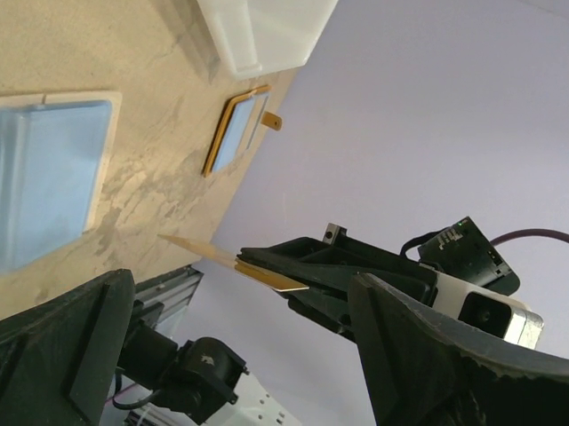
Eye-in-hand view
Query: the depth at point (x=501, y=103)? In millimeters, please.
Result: Estimated at 731 mm.
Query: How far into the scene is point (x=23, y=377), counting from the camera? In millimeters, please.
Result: Around 75 mm.
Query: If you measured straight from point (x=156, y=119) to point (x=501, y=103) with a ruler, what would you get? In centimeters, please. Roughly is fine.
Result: roughly 68 cm
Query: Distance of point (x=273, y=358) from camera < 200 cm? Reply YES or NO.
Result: YES.
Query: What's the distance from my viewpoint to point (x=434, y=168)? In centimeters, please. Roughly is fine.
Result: Around 73 cm.
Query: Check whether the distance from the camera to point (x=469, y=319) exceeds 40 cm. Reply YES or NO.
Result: NO.
